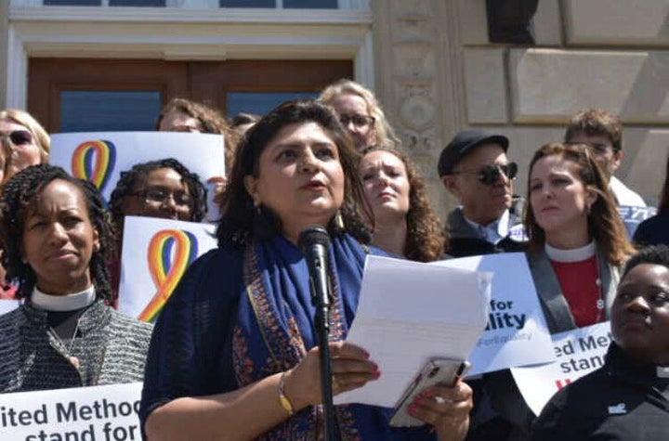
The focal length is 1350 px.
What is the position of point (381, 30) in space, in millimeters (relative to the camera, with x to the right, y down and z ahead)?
(305, -1239, 8781)

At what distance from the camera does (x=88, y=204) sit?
471cm

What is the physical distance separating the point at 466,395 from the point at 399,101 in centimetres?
531

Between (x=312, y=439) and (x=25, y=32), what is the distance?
19.2ft

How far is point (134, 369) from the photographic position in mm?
4379

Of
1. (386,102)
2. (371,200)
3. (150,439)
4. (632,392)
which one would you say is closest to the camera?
(150,439)

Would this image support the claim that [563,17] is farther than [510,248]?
Yes

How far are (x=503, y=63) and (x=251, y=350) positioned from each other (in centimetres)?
566

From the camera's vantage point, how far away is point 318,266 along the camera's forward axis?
308cm

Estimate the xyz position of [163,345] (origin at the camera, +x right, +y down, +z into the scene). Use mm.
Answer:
(-443, 324, 3484)

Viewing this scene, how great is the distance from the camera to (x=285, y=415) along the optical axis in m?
3.31

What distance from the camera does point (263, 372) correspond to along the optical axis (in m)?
3.41

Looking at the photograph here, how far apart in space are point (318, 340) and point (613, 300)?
7.06 ft

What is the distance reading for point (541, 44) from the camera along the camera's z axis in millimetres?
8883

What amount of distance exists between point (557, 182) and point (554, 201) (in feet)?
0.30

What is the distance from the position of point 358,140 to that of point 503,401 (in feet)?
6.09

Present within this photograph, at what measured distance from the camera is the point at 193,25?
28.7ft

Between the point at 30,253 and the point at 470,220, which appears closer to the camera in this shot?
the point at 30,253

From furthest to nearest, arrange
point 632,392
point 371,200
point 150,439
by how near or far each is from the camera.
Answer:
1. point 371,200
2. point 632,392
3. point 150,439

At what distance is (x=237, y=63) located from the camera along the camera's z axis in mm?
8914

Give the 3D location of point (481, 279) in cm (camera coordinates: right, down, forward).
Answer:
(36, 14, 328)

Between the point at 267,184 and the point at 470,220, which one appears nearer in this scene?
the point at 267,184

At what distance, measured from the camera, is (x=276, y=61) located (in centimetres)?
901
